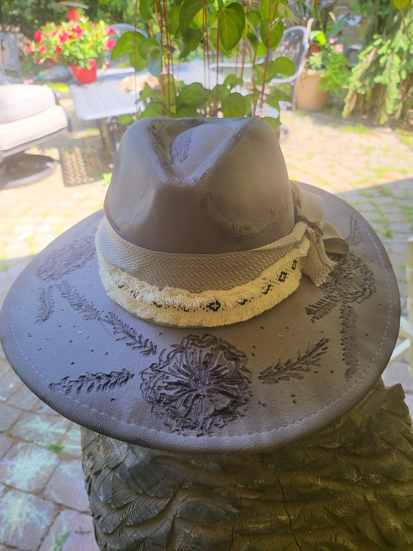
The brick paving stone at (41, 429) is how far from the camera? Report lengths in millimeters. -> 1468mm
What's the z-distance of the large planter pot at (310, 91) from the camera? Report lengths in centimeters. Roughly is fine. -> 378cm
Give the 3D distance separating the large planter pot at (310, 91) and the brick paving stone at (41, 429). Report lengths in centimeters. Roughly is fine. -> 319cm
